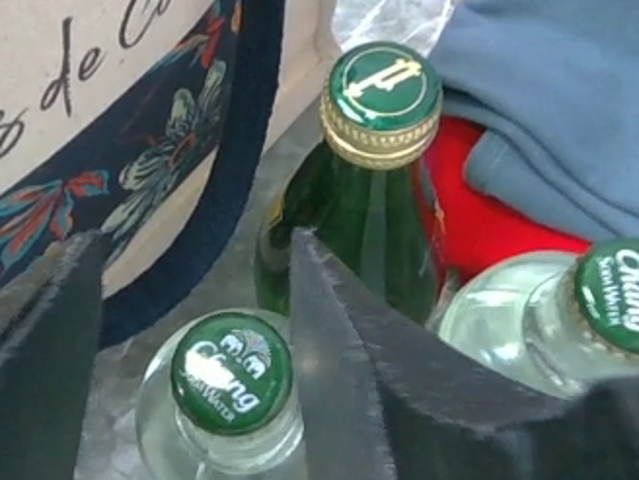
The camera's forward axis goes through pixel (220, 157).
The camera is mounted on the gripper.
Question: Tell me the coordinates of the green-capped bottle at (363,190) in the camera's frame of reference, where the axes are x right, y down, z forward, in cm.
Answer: (3.7, 0.8, 19.7)

